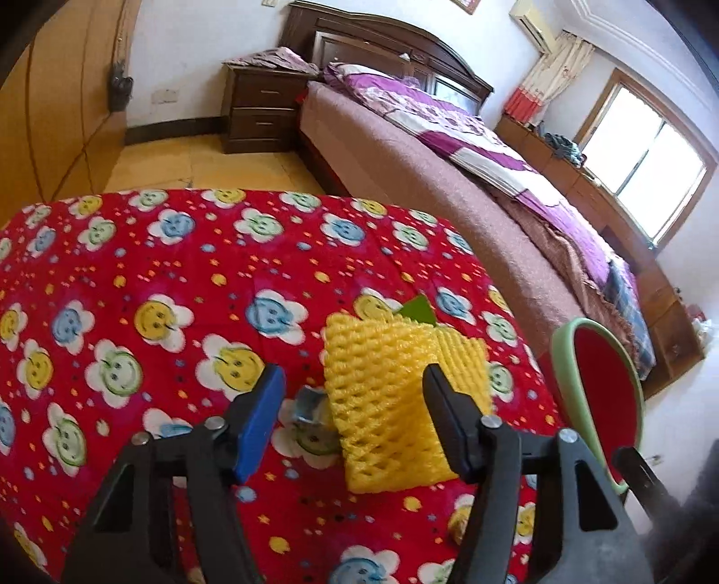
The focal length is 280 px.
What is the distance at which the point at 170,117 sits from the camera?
1.123 metres

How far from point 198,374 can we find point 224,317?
0.039m

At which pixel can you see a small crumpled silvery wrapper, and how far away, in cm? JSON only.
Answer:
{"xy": [310, 407], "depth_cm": 13.9}

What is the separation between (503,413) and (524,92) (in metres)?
3.543

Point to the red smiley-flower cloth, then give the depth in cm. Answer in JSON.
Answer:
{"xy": [180, 279], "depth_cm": 15.6}

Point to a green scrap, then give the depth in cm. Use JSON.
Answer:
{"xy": [418, 310], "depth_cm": 16.9}

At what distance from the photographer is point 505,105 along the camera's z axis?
2.268 m

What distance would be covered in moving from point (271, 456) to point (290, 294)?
10.3 centimetres

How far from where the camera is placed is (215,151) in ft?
4.142

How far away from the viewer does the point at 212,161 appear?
47.28 inches

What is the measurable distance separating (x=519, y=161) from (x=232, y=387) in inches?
84.87

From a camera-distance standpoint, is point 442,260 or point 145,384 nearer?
point 145,384

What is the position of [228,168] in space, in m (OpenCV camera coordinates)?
(-0.654, -0.657, 1.199)

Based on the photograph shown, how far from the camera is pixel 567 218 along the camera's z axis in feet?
3.455

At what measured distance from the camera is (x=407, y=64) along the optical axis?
1.461 meters

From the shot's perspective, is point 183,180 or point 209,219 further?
point 183,180

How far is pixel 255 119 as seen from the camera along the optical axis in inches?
46.98

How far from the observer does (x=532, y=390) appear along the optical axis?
0.632ft

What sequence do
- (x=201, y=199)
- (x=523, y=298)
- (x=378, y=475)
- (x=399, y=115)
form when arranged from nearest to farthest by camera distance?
(x=378, y=475), (x=201, y=199), (x=523, y=298), (x=399, y=115)

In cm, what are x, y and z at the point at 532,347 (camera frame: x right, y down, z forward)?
(42.7, 12.3, 56.2)
